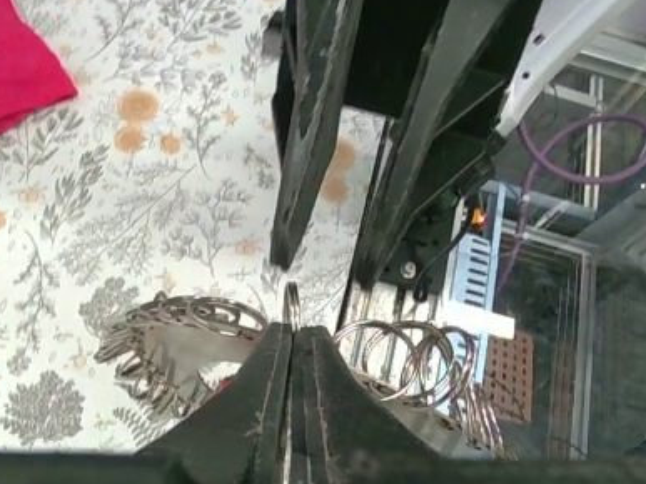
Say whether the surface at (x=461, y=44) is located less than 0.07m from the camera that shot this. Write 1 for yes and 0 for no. 0
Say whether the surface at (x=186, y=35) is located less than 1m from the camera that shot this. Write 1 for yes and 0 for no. 1
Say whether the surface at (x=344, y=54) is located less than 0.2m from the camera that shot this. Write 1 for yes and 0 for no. 1
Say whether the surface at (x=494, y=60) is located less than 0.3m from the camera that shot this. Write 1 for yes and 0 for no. 1
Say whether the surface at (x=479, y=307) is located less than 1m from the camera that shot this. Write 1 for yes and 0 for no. 1
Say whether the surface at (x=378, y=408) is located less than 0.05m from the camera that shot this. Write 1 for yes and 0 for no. 0
